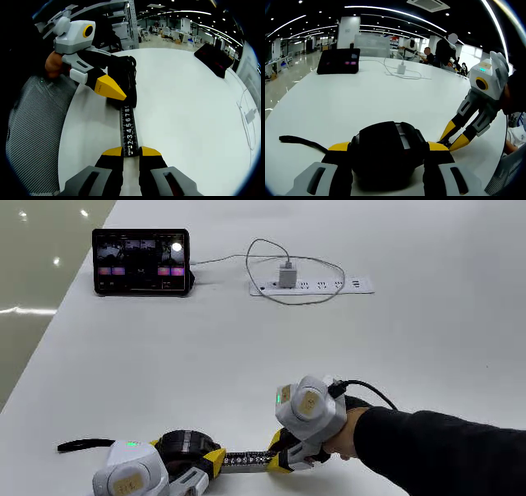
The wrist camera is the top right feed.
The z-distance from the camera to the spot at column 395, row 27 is 5.05 metres.
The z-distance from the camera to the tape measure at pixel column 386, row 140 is 0.07 metres.
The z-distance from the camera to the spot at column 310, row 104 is 0.19 metres.
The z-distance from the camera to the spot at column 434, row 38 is 5.04 metres.
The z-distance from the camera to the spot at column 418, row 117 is 0.24 metres.
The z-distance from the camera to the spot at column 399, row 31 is 5.28 metres.
